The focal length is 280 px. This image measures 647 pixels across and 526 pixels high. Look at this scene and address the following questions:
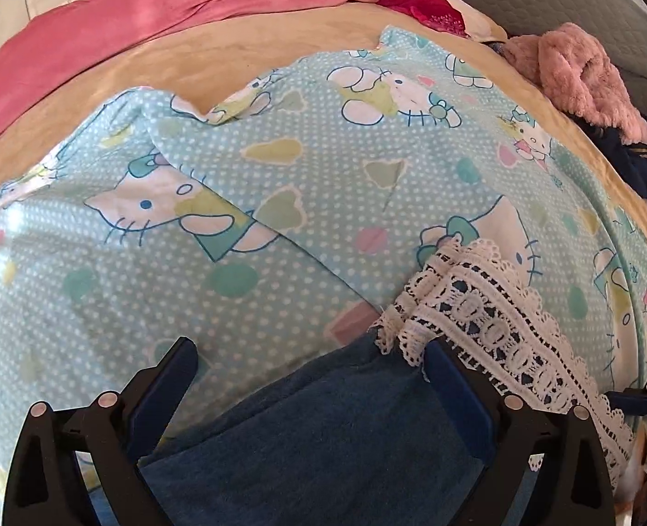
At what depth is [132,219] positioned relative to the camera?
12.9cm

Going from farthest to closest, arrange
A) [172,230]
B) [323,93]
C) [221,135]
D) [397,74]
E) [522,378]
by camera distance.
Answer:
[397,74], [323,93], [221,135], [172,230], [522,378]

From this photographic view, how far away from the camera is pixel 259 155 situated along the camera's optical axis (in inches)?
6.38

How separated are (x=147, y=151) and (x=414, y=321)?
0.187 meters

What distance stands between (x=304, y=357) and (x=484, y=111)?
0.317 metres

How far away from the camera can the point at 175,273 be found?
121mm

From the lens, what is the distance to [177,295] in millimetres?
116

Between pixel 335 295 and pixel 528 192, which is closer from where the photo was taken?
pixel 335 295

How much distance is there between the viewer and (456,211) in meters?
0.160

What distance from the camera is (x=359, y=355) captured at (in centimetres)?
11.1

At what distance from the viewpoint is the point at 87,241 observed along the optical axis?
119 millimetres

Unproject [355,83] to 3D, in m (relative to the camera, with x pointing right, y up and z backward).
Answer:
(0.030, 0.155, -0.209)

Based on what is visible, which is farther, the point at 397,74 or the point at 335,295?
the point at 397,74

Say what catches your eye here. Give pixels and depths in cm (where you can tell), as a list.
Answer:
- tan cover [216, 58]: 24.6 cm
- lace [493, 320]
- blue cloth [309, 454]: 8.8 cm

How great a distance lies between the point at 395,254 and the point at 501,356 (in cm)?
7.2

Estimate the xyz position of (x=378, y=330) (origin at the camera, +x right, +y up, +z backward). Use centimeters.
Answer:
(2.3, -2.8, -11.5)

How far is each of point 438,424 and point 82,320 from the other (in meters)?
0.173

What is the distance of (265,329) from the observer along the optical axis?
115 millimetres
